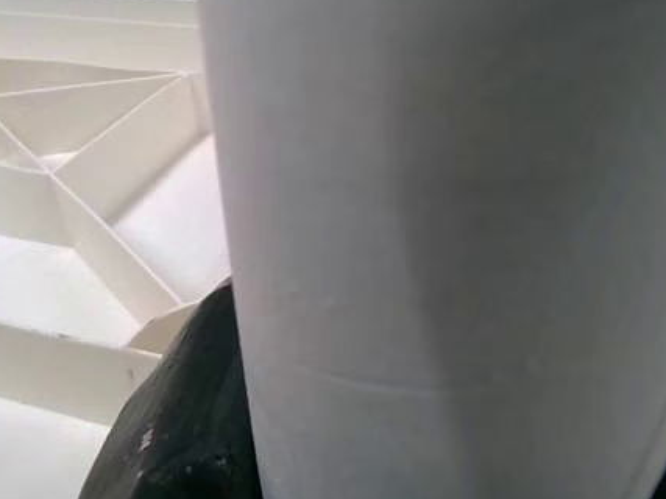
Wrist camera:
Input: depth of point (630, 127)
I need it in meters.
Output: 0.047 m
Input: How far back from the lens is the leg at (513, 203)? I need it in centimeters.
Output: 4.9 cm
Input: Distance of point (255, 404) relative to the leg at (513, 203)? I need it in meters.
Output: 0.030 m
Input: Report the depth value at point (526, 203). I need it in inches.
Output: 1.9 in
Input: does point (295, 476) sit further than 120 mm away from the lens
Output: No
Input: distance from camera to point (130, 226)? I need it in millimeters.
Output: 225 mm
